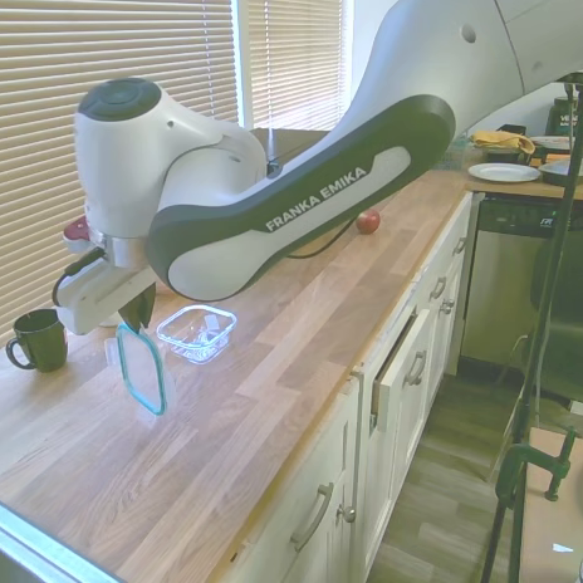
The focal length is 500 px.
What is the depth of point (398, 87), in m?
0.330
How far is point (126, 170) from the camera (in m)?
0.421
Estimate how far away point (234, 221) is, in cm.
37.1
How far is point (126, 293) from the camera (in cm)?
57.4
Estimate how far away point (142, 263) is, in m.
0.523
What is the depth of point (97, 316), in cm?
55.3
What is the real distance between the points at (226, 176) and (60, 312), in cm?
25.5
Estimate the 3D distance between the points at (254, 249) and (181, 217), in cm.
6.2
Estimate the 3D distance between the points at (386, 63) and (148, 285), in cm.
39.0
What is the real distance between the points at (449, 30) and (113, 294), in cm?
40.6
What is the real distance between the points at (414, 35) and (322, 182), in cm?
11.3
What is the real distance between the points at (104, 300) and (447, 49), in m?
0.404
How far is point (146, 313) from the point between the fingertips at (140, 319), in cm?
2.7
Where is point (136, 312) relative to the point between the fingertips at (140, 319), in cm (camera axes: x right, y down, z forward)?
0.5, -1.3, -4.6
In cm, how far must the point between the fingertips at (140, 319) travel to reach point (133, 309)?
5.9
